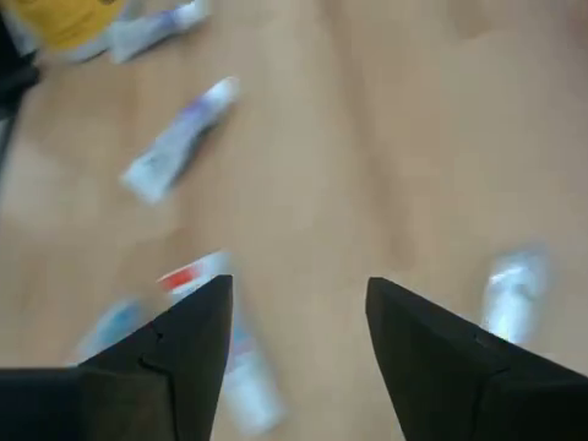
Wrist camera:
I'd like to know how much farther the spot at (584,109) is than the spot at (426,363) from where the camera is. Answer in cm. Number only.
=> 13.8
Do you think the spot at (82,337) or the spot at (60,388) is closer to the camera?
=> spot at (60,388)
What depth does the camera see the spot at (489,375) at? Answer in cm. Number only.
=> 6.0
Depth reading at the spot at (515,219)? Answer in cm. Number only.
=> 19.9
